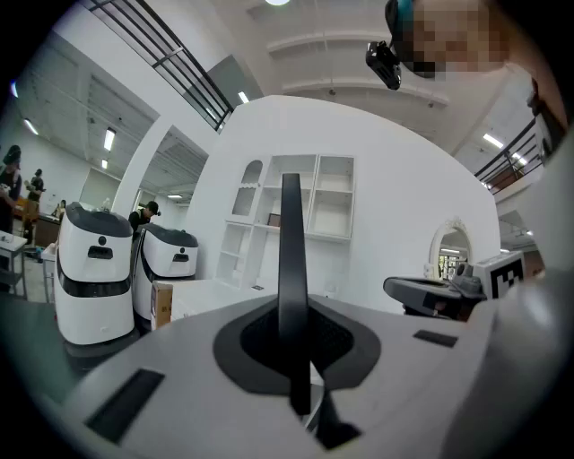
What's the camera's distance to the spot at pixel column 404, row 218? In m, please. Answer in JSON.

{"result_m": 0.894}

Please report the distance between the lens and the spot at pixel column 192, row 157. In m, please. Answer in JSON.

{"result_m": 2.216}

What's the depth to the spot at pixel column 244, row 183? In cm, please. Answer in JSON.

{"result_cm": 111.1}

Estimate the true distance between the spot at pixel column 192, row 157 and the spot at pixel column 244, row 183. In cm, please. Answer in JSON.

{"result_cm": 219.3}

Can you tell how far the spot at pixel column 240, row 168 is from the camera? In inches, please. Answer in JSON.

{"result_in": 45.7}

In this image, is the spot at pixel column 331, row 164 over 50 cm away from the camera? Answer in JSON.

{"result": true}

